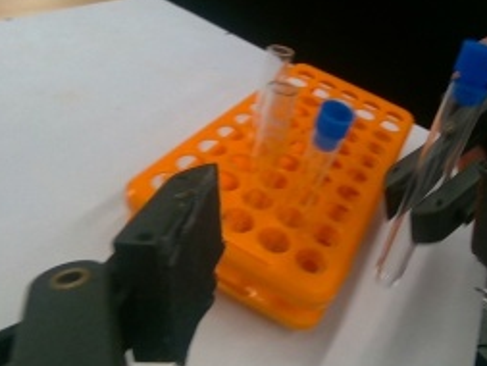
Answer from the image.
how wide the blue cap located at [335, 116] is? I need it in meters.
0.014 meters.
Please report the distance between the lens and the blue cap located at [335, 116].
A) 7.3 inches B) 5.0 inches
A)
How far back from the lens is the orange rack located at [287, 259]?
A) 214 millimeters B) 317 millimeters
A)
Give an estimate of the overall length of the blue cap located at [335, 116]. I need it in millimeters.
22 millimeters.
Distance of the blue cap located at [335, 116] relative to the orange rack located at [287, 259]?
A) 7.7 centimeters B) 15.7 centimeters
A)
